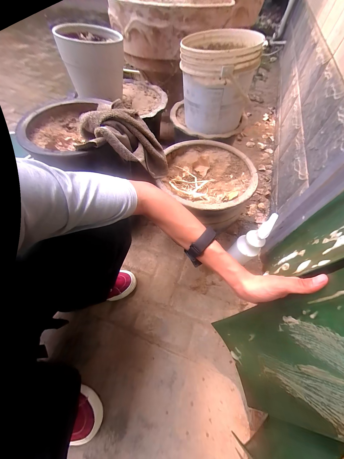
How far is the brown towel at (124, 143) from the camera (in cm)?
46.6
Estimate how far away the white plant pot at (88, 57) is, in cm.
57.1
